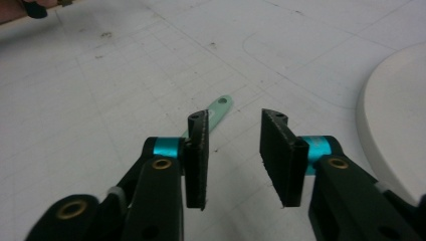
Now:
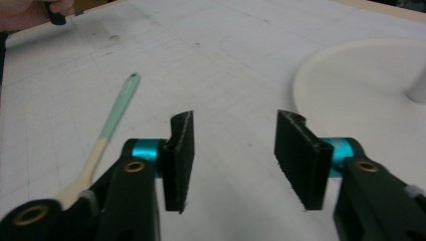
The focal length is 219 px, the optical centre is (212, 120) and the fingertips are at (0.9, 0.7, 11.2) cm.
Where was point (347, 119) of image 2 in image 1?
out of view
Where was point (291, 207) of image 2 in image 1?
out of view
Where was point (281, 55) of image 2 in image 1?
[330, 61]
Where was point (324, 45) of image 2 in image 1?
[387, 47]
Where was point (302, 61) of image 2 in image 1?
[362, 69]
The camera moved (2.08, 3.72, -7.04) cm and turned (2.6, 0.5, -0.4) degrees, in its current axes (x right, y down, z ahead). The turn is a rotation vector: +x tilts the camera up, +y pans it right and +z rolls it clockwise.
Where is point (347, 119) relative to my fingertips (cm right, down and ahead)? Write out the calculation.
Same point in image 1: out of view, so can't triangulate
Depth: about 17.7 cm
Right of the camera = (x - centre x) * depth / focal length = (347 - 212) * 17.7 / 219 = 10.9 cm
Down from the camera = (y - centre y) * depth / focal length = (119 - 120) * 17.7 / 219 = -0.1 cm
Offset = (right, down, depth) - fingertips = (10.9, -0.1, 17.7) - (0.9, 0.7, 11.2) = (10.0, -0.8, 6.5) cm
Between the fingers? no
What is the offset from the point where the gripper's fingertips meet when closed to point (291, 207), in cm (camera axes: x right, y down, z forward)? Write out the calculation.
Same point in image 1: out of view, so can't triangulate
Depth: about 14.7 cm
Right of the camera = (x - centre x) * depth / focal length = (291 - 212) * 14.7 / 219 = 5.3 cm
Down from the camera = (y - centre y) * depth / focal length = (207 - 120) * 14.7 / 219 = 5.8 cm
Offset = (right, down, depth) - fingertips = (5.3, 5.8, 14.7) - (0.9, 0.7, 11.2) = (4.4, 5.1, 3.5) cm
Between the fingers? no
